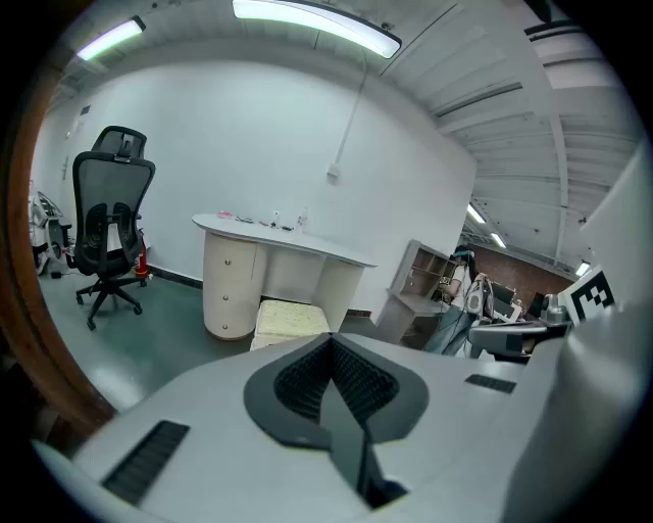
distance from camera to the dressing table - 84 cm
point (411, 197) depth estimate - 147 cm
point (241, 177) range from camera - 105 cm
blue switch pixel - no blue switch in this image
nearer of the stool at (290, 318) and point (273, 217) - the stool at (290, 318)
